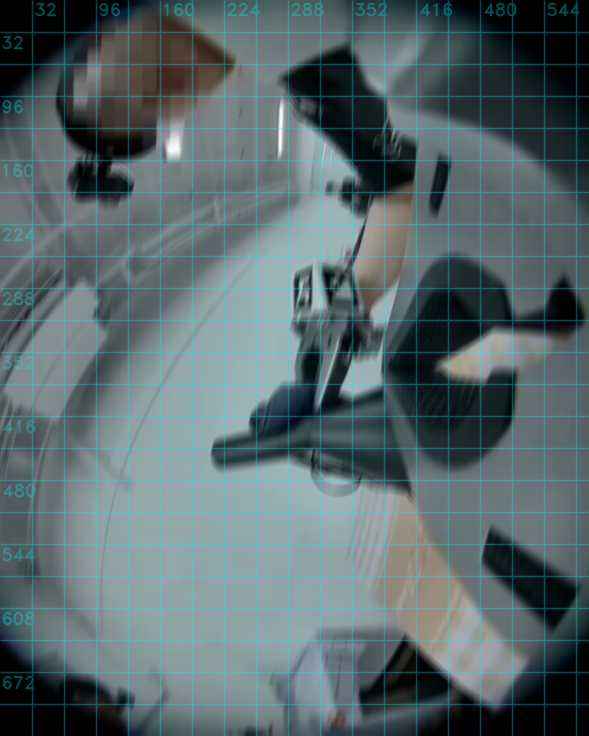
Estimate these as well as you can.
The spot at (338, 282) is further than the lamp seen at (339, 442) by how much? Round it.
Something like 3 centimeters.
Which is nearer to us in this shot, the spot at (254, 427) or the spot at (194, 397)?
The spot at (254, 427) is closest.
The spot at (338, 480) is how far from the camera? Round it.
82 centimeters, roughly.
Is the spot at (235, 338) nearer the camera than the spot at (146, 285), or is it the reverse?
The spot at (235, 338).
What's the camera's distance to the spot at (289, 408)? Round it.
The spot at (289, 408) sits about 20 centimeters away.
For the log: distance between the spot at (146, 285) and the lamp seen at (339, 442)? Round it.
I get 273 centimeters.
